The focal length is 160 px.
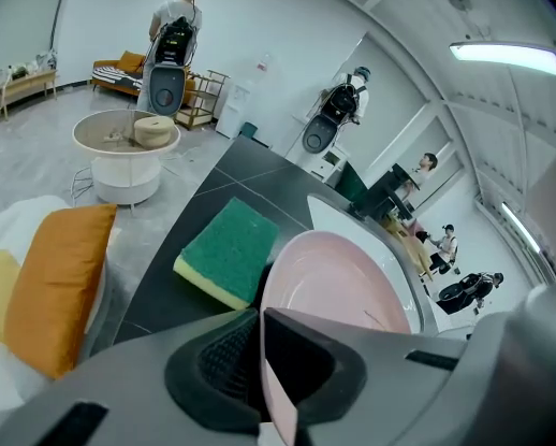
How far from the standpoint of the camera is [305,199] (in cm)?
31.2

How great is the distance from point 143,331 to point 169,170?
1.410m

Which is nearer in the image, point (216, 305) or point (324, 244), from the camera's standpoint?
point (216, 305)

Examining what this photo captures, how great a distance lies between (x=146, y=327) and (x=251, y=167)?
0.267m

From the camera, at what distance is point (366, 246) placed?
1.266 feet

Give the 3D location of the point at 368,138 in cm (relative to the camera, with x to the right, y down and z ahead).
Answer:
(163.6, -150.1, 258.1)

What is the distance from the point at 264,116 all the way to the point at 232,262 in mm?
2719

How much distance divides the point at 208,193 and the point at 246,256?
9.8cm

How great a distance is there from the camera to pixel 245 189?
220 millimetres

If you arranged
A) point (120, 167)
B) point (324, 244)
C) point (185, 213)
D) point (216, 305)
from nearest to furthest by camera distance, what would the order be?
1. point (216, 305)
2. point (185, 213)
3. point (324, 244)
4. point (120, 167)

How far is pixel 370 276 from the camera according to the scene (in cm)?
18.0

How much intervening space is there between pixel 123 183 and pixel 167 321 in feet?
3.056

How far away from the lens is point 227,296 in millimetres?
98

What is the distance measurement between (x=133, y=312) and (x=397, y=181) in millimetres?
530

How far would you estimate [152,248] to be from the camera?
0.694m

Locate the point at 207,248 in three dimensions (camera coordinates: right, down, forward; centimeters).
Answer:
(-4.9, 1.8, 10.6)

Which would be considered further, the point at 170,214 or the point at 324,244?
the point at 170,214

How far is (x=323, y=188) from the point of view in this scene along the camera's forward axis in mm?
429

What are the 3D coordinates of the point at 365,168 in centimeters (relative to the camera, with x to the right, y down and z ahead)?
(172.8, -107.3, 298.2)

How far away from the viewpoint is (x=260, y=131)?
2.408 meters

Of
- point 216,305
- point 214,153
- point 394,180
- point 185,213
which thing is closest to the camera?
point 216,305

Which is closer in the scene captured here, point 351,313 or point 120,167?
point 351,313

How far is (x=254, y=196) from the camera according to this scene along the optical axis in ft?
0.736
